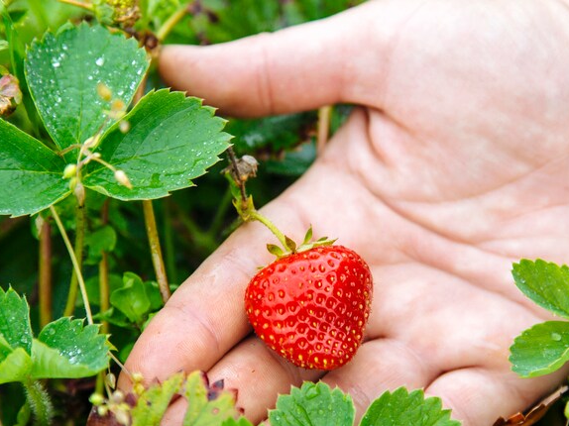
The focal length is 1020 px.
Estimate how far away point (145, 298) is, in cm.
21.4
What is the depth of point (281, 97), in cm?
23.2
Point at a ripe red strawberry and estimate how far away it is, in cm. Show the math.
Pixel: (312, 305)
Opposite edges: (257, 335), (371, 273)
Apparent size = √((371 - 257)² + (335 - 273)²) = 130 px
True size ≈ 2.5 cm
Depth = focal length · true size / apparent size = 1020 · 2.5 / 130 = 19.6 cm
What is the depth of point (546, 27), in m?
0.229
